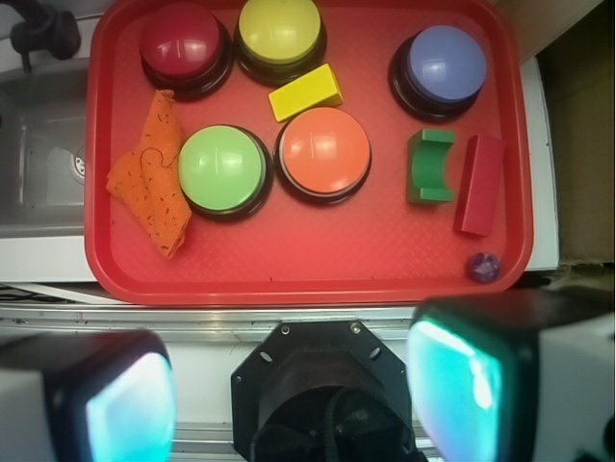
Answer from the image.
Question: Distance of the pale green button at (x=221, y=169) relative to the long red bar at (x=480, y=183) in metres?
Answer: 0.229

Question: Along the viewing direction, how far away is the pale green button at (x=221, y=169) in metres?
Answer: 0.257

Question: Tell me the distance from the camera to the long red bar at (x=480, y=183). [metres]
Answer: 0.280

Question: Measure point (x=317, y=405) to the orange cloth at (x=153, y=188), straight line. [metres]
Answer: 0.200

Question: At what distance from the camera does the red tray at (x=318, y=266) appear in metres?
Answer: 0.291

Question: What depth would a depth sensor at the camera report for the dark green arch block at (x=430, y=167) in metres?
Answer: 0.282

